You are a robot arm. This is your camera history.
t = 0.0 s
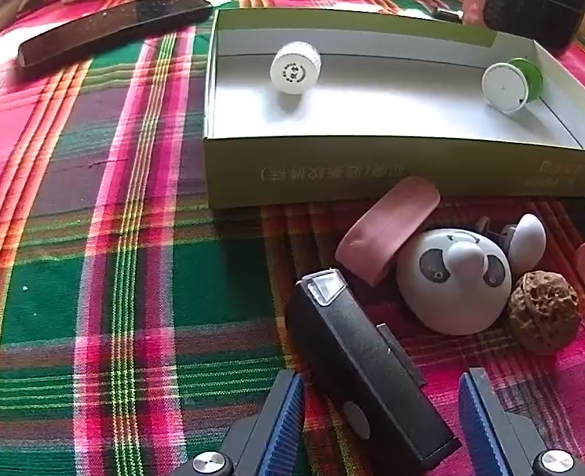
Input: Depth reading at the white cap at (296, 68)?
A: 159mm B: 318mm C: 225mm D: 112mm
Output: C
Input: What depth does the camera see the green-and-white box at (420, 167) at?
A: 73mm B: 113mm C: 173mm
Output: C
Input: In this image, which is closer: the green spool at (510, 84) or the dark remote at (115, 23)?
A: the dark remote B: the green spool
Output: B
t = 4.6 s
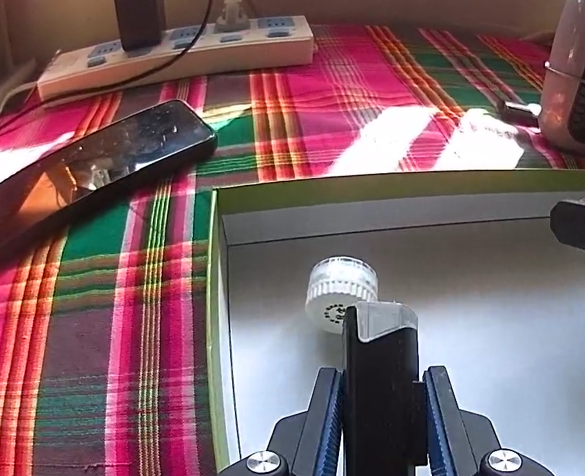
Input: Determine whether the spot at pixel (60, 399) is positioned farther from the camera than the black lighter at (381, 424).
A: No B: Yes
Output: B
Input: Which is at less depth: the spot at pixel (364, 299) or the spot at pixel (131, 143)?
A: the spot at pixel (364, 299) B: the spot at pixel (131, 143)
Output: A
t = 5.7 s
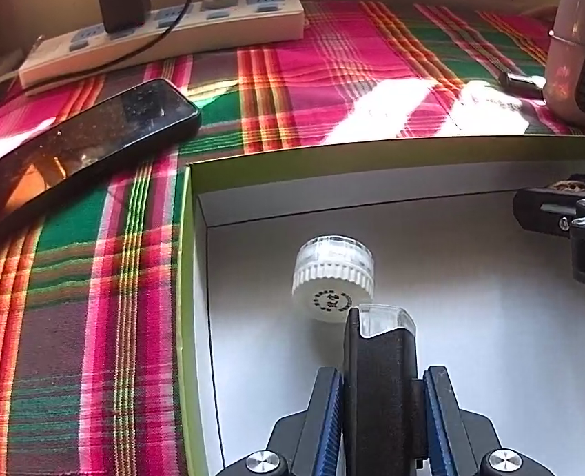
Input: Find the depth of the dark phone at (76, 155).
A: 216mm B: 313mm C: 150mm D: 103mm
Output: A
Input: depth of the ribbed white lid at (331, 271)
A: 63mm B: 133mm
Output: B
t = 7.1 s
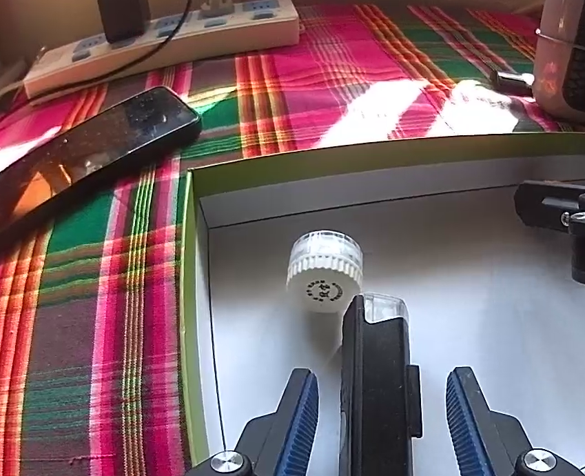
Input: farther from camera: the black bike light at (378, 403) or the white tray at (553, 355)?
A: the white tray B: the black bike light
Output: A
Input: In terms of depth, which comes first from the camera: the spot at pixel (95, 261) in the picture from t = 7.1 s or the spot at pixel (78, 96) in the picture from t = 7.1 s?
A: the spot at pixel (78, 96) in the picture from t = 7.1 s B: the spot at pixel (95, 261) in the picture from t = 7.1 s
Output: B
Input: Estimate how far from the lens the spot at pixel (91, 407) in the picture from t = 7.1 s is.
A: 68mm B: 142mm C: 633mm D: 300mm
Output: B
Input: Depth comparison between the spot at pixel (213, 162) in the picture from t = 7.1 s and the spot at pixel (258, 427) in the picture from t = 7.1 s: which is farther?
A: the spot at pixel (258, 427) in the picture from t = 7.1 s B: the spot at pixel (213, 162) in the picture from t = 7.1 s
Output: B
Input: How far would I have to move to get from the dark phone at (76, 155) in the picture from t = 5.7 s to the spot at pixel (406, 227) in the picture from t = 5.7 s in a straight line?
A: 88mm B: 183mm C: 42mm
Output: B
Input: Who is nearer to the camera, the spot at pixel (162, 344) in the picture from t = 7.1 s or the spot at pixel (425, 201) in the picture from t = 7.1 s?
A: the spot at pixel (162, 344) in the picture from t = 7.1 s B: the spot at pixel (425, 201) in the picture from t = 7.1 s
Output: A
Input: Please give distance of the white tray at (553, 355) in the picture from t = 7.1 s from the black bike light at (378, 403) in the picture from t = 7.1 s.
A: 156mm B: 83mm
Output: B
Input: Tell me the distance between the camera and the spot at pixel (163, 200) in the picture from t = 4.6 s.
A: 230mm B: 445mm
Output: A
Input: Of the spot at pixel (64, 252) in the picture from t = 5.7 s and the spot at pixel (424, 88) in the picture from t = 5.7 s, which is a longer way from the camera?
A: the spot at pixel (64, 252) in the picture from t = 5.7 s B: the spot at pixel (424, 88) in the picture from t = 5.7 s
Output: B
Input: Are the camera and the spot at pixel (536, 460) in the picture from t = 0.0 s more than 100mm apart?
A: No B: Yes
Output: A
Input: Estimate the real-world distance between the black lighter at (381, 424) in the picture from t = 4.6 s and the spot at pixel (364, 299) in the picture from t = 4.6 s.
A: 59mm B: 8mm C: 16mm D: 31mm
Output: A
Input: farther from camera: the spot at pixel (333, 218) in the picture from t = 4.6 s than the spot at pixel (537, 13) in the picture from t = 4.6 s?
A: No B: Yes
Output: A
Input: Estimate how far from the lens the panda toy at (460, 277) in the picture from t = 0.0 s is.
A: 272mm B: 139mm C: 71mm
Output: B
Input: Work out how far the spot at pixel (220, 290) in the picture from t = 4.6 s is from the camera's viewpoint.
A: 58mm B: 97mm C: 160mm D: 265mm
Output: C
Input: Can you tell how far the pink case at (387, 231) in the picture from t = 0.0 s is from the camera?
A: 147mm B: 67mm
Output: A
